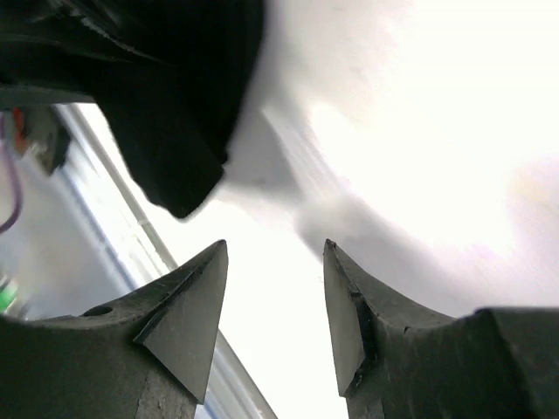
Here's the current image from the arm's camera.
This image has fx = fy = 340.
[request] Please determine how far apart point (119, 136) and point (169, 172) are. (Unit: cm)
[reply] Approximately 2.9 cm.
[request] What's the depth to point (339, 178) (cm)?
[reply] Approximately 15.1 cm.
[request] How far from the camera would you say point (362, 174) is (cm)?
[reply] Approximately 14.4 cm.
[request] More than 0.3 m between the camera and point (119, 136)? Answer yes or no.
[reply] No.
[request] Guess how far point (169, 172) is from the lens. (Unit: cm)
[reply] Approximately 14.0 cm.
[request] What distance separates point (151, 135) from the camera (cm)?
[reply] Approximately 14.0 cm.
